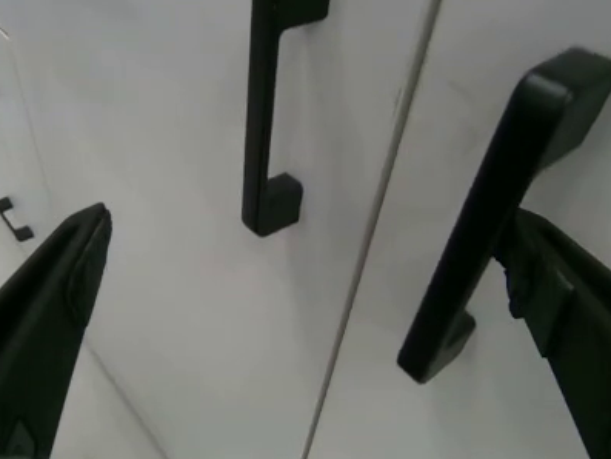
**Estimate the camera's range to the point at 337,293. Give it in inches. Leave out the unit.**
7.3

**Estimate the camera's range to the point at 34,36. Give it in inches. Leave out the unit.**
13.4

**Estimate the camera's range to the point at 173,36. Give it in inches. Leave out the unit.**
7.8

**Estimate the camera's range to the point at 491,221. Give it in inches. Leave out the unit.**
4.1

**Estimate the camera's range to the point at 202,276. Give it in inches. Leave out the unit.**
10.9

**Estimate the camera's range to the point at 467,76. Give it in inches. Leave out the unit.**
4.7

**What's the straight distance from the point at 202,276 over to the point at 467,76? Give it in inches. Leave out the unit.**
7.7

